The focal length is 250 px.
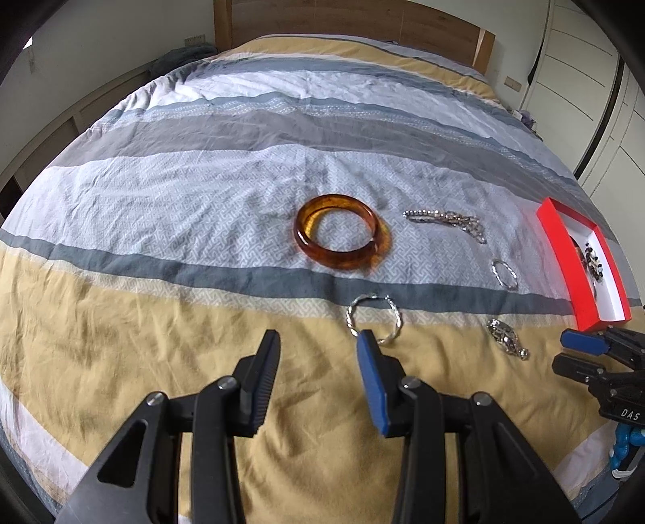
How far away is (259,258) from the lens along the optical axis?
0.618 ft

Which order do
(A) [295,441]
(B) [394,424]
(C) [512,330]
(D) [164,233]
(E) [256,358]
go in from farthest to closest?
(D) [164,233], (C) [512,330], (A) [295,441], (E) [256,358], (B) [394,424]

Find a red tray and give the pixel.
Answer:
(564, 258)

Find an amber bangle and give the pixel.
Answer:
[337,237]

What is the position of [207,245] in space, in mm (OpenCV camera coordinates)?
(-94, -22, 192)

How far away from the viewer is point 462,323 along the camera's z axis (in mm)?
168

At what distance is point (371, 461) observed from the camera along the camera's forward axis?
0.369 ft

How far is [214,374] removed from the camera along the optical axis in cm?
13.7

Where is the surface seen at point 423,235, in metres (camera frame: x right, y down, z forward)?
(0.096, -0.033, 0.212)

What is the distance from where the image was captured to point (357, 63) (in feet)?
2.462

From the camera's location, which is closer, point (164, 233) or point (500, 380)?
point (500, 380)

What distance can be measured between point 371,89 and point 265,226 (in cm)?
57.0

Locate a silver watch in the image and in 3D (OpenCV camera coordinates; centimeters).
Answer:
[505,337], at (15.8, 5.6, 16.1)

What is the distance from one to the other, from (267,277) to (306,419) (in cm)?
10.3

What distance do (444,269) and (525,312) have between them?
106 mm

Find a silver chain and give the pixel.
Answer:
(445, 219)

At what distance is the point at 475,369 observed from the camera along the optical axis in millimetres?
147

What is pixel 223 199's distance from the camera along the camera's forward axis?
0.221 meters

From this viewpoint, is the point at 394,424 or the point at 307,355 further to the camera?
the point at 307,355

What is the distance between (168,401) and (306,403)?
3.44 inches

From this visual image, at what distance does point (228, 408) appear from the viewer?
68 mm
